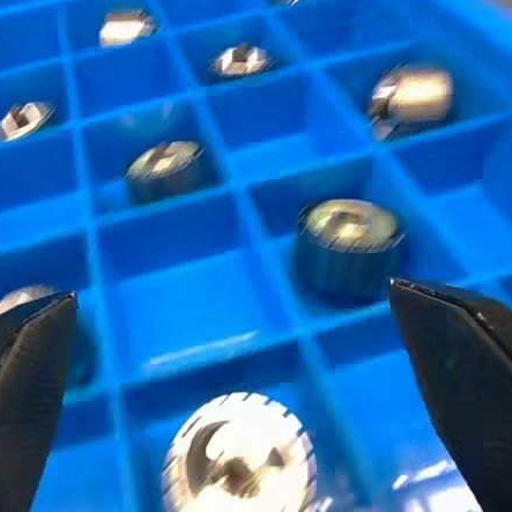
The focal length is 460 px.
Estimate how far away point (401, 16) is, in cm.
19.8
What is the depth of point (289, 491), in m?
0.11
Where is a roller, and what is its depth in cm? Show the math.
Location: (239, 459)
Endpoints: (168, 451), (313, 451)
Apparent span = 313 − 168 = 145 px
Physical span ≈ 3.7 cm
Depth = focal length × physical span ÷ apparent span = 460 × 3.7 ÷ 145 = 11.7 cm
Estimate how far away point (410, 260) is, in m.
0.16
